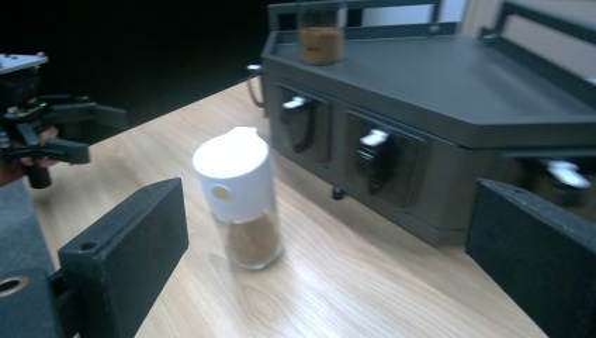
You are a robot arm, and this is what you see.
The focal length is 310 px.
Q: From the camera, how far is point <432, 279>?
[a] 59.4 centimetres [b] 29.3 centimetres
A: [b] 29.3 centimetres
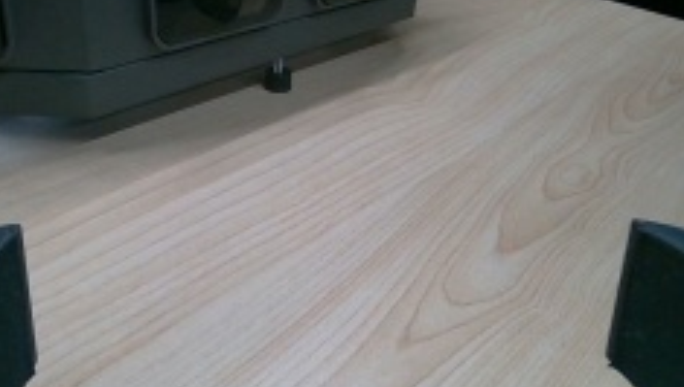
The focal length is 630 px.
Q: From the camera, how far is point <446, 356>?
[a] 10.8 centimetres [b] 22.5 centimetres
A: [b] 22.5 centimetres
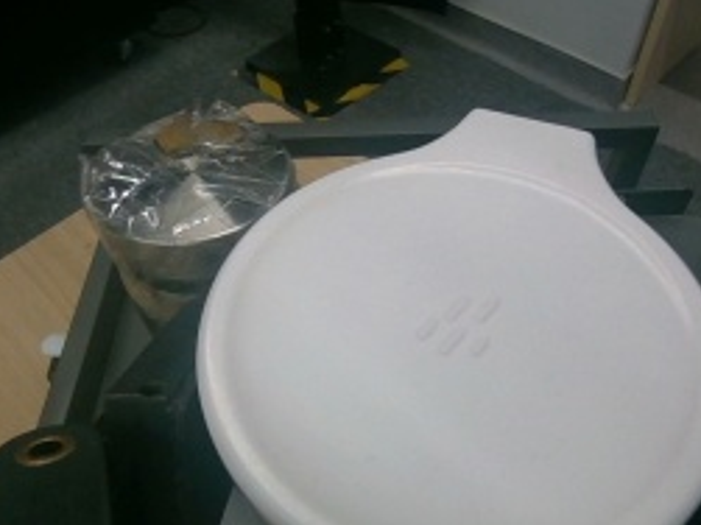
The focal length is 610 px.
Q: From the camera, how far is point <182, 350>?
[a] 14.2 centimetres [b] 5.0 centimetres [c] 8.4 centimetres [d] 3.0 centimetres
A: [c] 8.4 centimetres
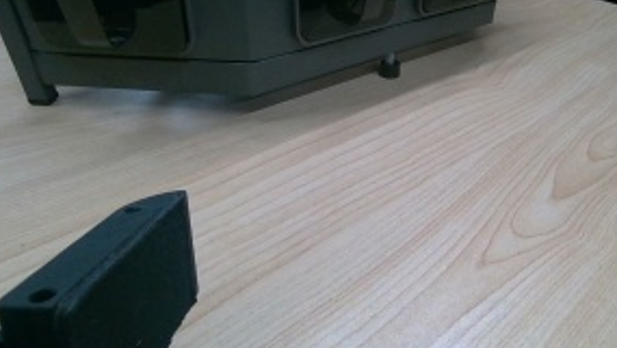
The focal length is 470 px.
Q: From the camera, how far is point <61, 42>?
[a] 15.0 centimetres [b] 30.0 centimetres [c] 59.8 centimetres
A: [b] 30.0 centimetres
